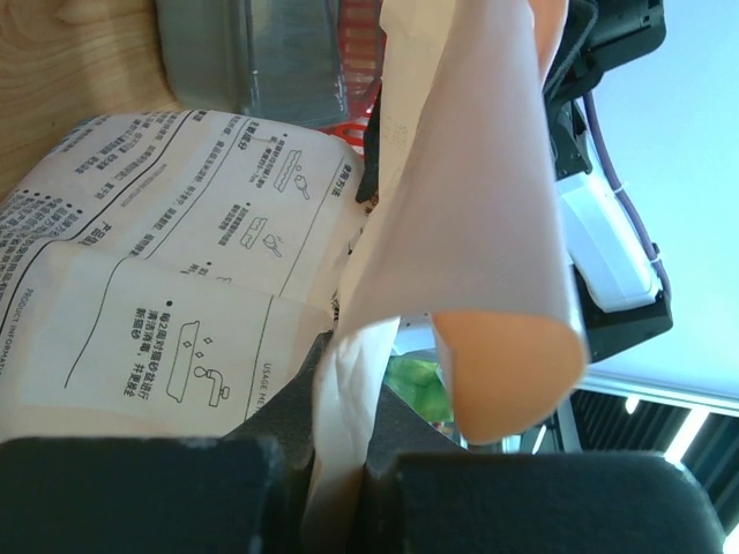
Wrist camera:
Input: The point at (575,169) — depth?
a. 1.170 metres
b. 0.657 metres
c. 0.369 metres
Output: c
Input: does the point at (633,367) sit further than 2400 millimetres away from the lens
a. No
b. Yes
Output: a
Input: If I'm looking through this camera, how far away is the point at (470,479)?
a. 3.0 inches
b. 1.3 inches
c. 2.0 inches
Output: b
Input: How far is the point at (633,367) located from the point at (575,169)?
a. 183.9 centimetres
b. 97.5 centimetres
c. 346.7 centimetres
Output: b
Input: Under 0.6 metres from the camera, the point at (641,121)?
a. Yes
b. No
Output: b
